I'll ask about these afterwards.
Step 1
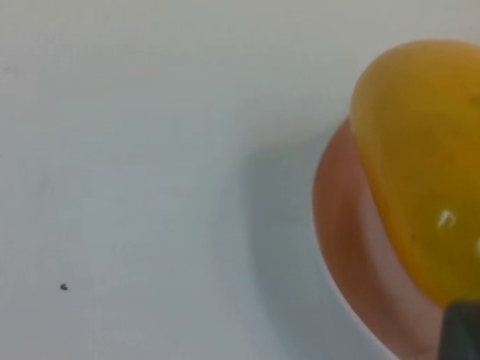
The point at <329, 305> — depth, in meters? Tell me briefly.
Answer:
Around 0.272 m.
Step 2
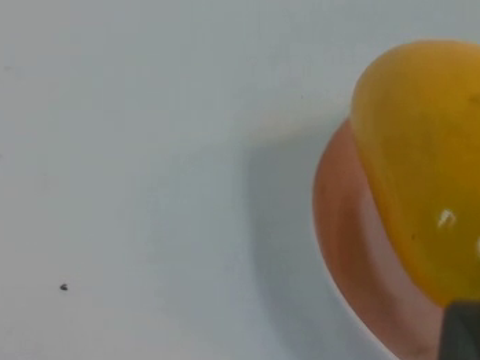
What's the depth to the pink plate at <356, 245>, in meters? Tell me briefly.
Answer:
Approximately 0.286 m.
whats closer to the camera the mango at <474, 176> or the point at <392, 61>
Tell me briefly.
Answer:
The mango at <474, 176>.
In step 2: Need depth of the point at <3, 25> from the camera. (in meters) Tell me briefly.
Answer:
Somewhere near 0.404 m.
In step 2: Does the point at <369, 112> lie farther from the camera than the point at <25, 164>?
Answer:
no
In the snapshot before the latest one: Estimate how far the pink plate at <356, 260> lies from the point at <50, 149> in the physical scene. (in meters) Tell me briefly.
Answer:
Roughly 0.133 m.
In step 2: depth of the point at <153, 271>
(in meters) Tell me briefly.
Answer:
Around 0.283 m.
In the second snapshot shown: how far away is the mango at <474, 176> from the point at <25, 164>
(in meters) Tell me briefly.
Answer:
roughly 0.177 m
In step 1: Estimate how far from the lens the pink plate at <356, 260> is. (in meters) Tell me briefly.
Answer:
Somewhere near 0.282 m.
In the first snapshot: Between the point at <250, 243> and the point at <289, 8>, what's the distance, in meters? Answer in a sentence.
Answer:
It comes to 0.161 m.
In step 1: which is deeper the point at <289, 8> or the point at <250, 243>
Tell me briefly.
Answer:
Looks like the point at <289, 8>.
